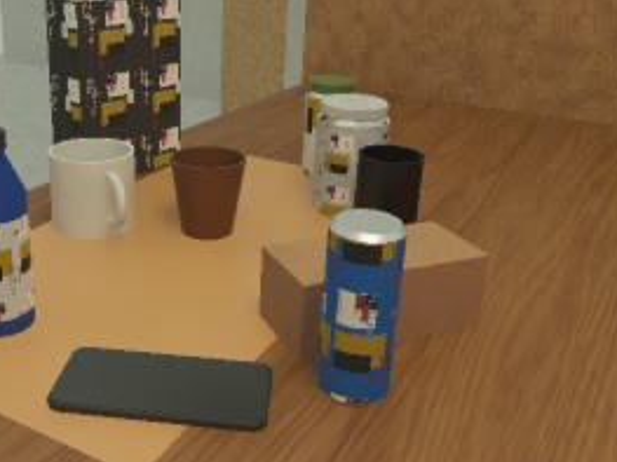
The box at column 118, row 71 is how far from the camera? 35.1 in or so.
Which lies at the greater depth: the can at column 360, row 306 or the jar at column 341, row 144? The more distant is the jar.
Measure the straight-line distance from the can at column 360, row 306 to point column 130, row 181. 14.4 in or so.
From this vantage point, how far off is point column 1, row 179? Maybe 21.6 in.
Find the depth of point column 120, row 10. 34.1 in, roughly.
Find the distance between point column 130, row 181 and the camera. Depth: 30.8 in.
